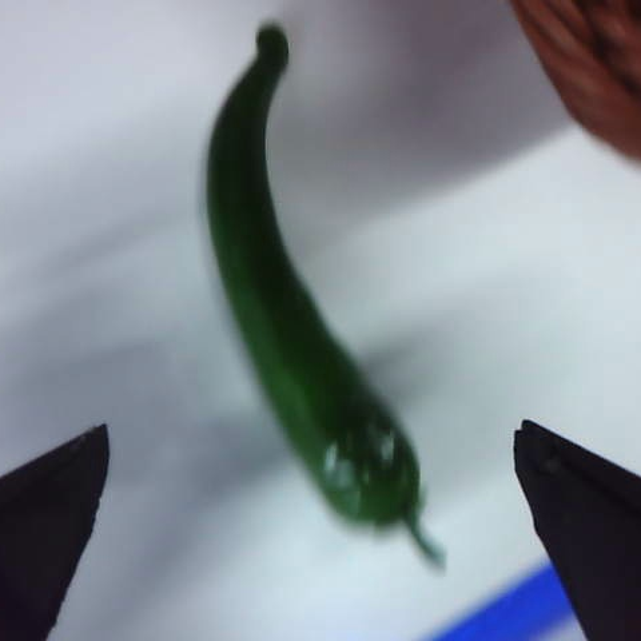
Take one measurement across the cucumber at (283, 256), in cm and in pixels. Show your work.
True span ~ 14.4 cm
Endpoints: (231, 89), (367, 525)
Span in pixels = sqrt((367 - 231)**2 + (525 - 89)**2) = 457 px
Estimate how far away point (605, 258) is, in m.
0.23
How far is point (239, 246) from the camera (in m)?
0.18
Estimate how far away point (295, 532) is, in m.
0.21
